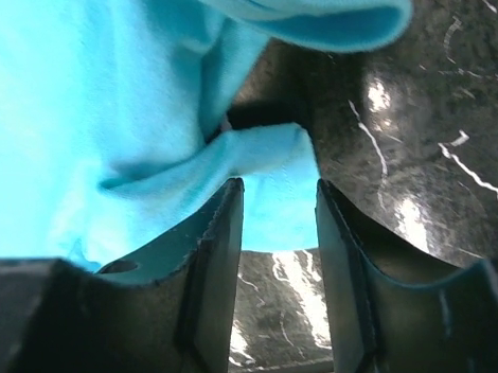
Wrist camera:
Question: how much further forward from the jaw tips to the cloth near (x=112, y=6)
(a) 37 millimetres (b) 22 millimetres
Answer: b

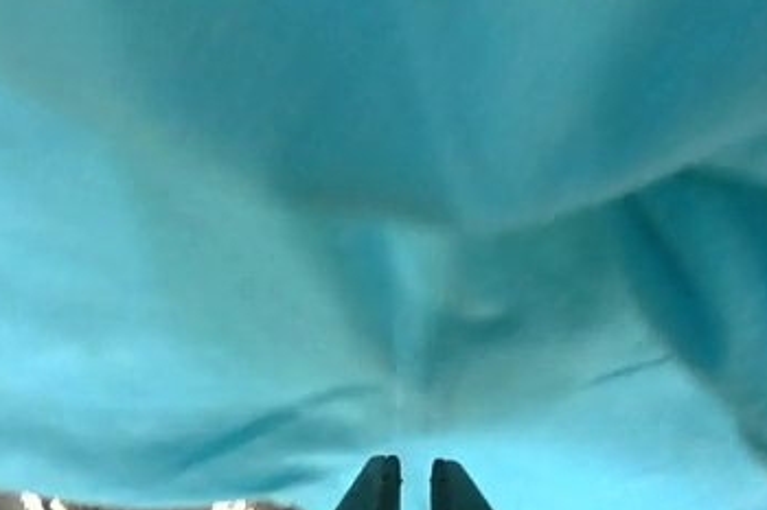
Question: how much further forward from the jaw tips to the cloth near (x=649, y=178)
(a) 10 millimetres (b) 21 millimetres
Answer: a

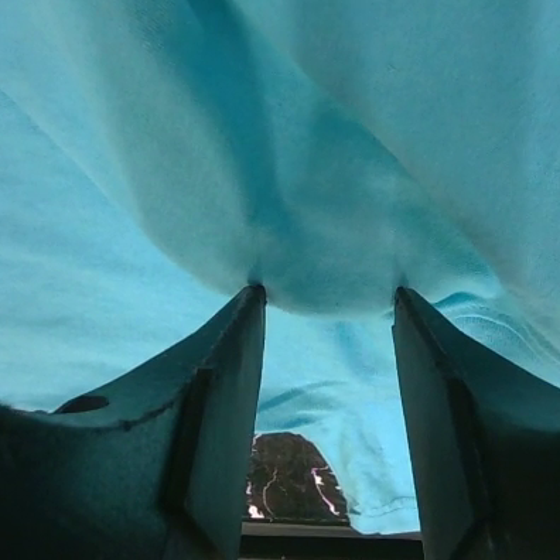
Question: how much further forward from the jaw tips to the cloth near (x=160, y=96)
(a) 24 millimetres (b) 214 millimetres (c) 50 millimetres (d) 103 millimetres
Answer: a

